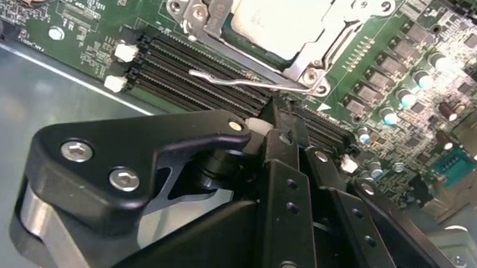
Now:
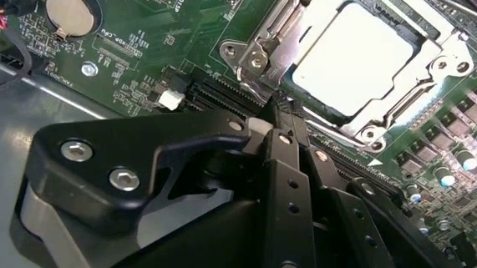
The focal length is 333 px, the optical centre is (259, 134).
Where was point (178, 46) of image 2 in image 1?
[130, 6]
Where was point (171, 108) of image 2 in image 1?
[127, 61]
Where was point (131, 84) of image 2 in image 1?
[94, 45]
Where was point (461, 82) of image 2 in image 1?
[388, 21]
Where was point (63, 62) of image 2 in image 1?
[32, 28]
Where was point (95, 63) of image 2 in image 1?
[61, 28]
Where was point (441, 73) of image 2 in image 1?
[365, 13]
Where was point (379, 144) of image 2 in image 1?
[324, 88]
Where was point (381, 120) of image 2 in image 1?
[320, 63]
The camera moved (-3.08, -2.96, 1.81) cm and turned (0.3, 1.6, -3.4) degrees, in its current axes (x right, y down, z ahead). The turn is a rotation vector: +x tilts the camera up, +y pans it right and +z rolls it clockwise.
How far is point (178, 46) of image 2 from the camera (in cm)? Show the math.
Same point in image 1: (130, 6)
Lens distortion: small
Corrected for the turn = (130, 6) rotated by (-0.3, -1.6, 3.4) degrees = (127, -1)
Disparity in x = 127 - 178 = -51 px
Pixels from centre = 127 - 259 = -132 px
Depth = (focal length × move right - pixels from centre × move ahead) / disparity = (333 × (-3.08) - (-132) × 1.81) / (-51) = (-1025.64 - (-238.92)) / (-51) = -786.72 / (-51) = 15.4 cm
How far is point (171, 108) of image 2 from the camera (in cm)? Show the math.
Same point in image 1: (127, 61)
Lens distortion: small
Corrected for the turn = (127, 61) rotated by (-0.3, -1.6, 3.4) degrees = (121, 54)
Disparity in y = 54 - 108 = -54 px
Pixels from centre = 54 - 134 = -80 px
Depth = (focal length × move down - pixels from centre × move ahead) / disparity = (333 × (-2.96) - (-80) × 1.81) / (-54) = (-985.68 - (-144.8)) / (-54) = -840.88 / (-54) = 15.6 cm
